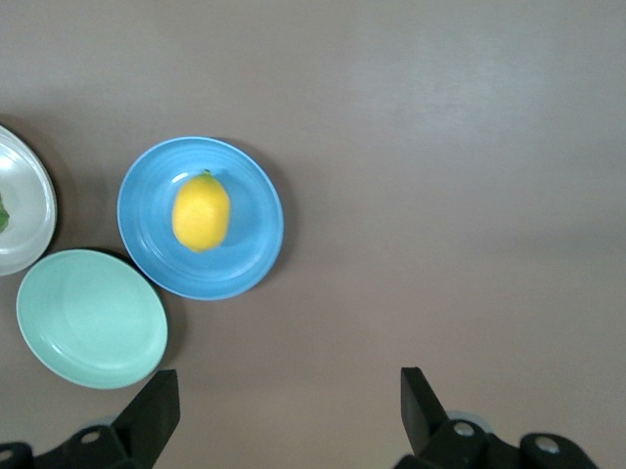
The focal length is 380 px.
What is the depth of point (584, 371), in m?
0.486
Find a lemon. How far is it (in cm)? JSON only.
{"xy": [201, 211], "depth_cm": 40.2}
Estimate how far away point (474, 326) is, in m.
0.480
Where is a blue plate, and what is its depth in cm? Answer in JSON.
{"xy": [255, 253], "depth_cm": 45.7}
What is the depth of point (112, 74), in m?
0.427
